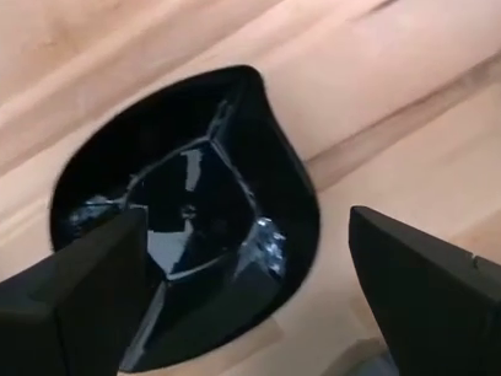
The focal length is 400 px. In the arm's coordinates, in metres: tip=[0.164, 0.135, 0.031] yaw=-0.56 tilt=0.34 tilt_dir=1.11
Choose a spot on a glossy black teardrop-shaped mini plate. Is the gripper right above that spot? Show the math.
Glossy black teardrop-shaped mini plate: pixel (192, 160)
Going straight down, the gripper lands at: (247, 208)
Offset right in the picture ≈ -0.020 m
Offset up in the picture ≈ 0.018 m
Picture right, in the arm's axes = (cos(yaw), sin(yaw)) = (cos(-0.56), sin(-0.56)) = (0.847, -0.531)
Picture up, in the arm's axes = (-sin(yaw), cos(yaw)) = (0.531, 0.847)
Move = offset right × picture right + offset up × picture up = -0.020 × (0.847, -0.531) + 0.018 × (0.531, 0.847) = (-0.007, 0.026) m
Target = tip + move = (0.164, 0.135) + (-0.007, 0.026) = (0.157, 0.161) m
Distance to move = √((-0.007)² + 0.026²) = 0.027 m
Lined up (within 0.02 m)? 0.027 ≥ 0.02, so no
